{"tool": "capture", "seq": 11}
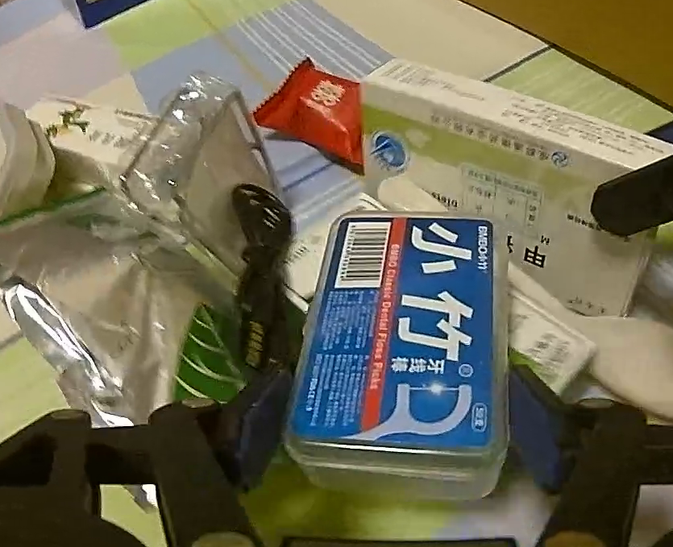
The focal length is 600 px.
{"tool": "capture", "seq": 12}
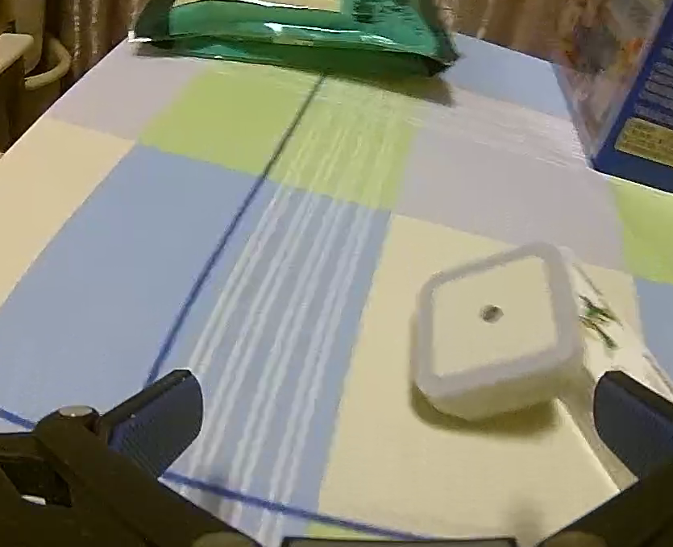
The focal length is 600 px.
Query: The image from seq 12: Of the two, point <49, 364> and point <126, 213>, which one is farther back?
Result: Point <126, 213> is deeper.
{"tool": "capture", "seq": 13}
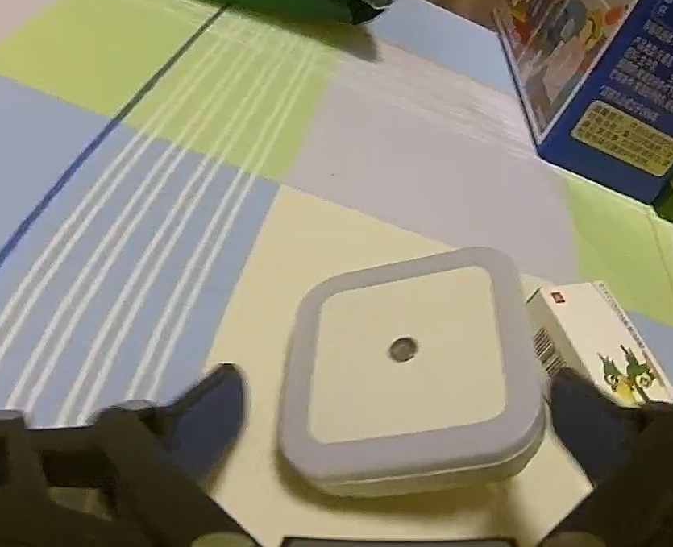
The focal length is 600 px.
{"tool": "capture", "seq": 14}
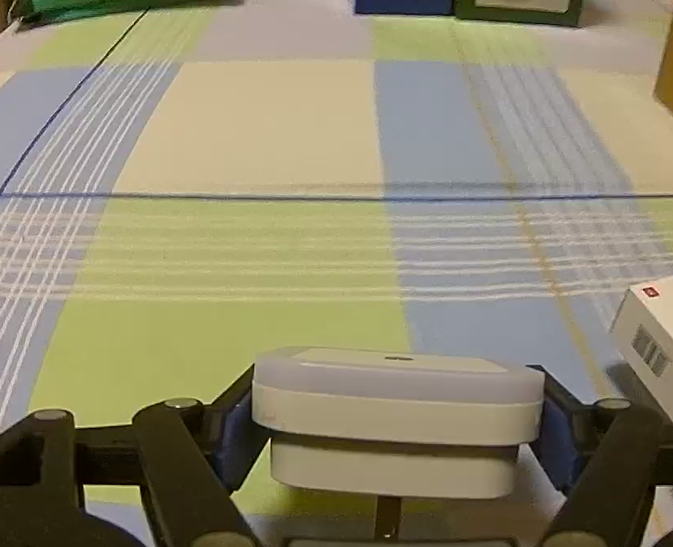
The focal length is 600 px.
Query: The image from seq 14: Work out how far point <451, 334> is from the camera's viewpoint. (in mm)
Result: It's 230 mm away.
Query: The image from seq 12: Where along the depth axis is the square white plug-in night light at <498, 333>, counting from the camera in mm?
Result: 210 mm.
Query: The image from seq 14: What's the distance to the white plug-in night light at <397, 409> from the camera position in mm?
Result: Estimated at 115 mm.
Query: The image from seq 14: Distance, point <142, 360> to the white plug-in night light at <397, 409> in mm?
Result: Best guess: 133 mm.
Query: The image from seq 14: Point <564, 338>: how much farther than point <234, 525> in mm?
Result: About 159 mm.
